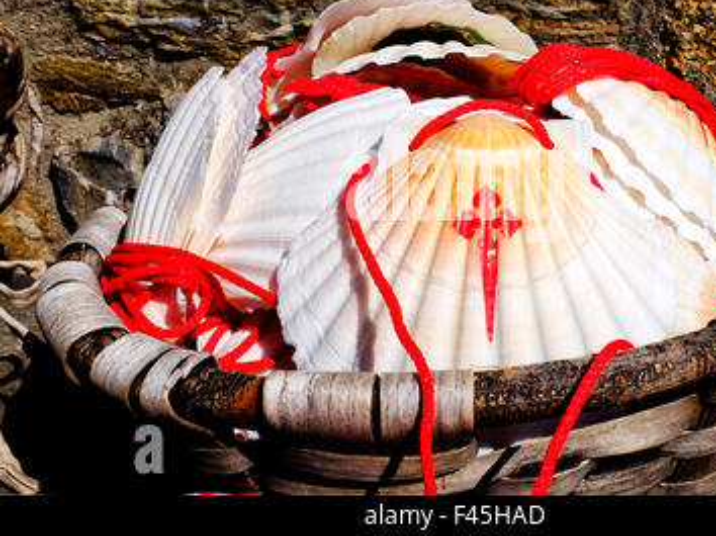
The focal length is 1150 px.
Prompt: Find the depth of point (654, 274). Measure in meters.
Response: Depth: 0.327 m.

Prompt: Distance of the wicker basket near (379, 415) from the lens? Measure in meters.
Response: It's about 0.268 m away.

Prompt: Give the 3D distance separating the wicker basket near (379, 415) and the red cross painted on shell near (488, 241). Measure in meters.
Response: That's roughly 0.066 m.

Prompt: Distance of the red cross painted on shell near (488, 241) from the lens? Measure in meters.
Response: Its depth is about 0.314 m.

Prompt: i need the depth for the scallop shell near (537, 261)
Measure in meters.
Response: The depth is 0.315 m.

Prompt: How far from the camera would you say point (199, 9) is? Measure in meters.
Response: 0.432 m from the camera.

